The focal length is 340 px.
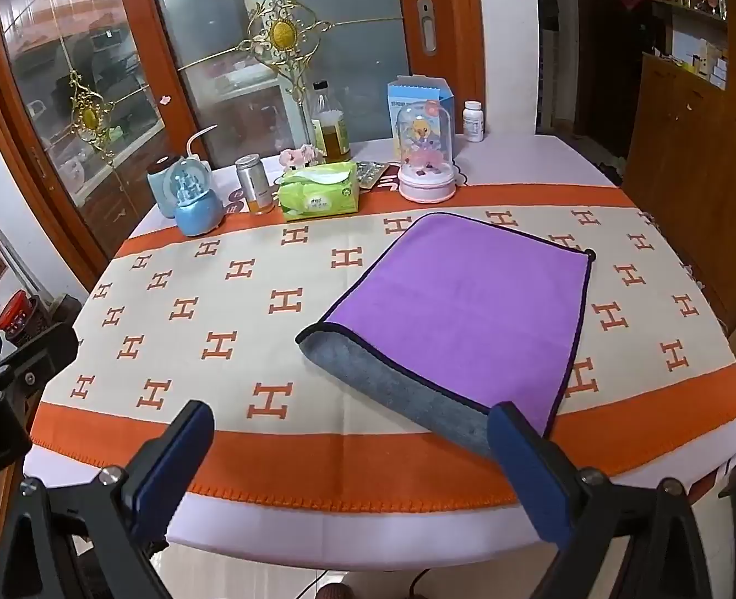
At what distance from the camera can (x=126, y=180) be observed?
910 millimetres

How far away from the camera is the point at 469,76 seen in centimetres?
69.7

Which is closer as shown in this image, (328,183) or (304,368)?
(304,368)

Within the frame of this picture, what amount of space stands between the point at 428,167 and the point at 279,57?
511 millimetres

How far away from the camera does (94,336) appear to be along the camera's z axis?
0.456 m

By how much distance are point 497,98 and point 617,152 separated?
2.502 meters

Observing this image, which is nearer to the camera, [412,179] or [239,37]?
[412,179]

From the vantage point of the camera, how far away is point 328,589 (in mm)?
676

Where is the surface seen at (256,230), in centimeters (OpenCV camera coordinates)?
(-20.3, -12.8, 58.7)

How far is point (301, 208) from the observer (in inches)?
22.17

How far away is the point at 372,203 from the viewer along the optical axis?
59.7cm

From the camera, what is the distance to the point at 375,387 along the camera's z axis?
336mm

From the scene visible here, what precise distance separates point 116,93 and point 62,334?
1070 millimetres

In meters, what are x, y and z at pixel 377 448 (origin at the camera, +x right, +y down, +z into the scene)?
(0.010, 0.144, 0.304)

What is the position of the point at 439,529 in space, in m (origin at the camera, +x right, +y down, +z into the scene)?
(0.066, 0.202, 0.243)

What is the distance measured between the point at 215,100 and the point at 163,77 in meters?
0.173

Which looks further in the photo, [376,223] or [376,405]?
[376,223]

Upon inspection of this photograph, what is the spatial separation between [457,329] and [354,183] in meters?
0.314

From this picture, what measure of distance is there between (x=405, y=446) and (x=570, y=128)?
365.1 centimetres

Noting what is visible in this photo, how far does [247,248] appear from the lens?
553 mm

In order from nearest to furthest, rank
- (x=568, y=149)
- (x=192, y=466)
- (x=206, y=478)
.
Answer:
(x=192, y=466), (x=206, y=478), (x=568, y=149)

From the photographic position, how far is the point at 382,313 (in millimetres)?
412

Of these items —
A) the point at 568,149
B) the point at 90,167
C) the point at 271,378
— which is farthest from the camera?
the point at 90,167
